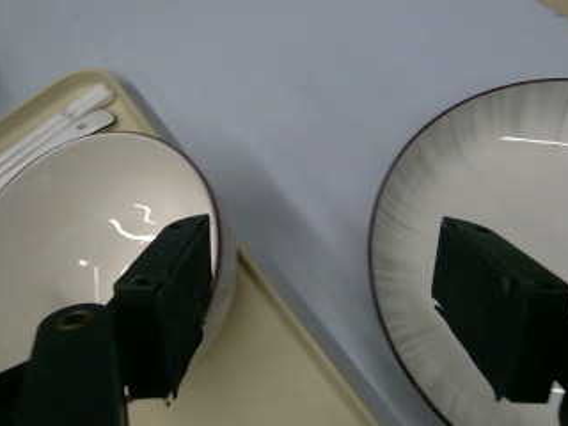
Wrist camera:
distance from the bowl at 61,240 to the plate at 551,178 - 244 mm.
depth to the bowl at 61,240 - 183 mm.
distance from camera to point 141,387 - 72 mm.
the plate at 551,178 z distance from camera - 194 mm.
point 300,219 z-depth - 215 mm.
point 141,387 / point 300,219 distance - 150 mm.
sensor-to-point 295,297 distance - 200 mm.
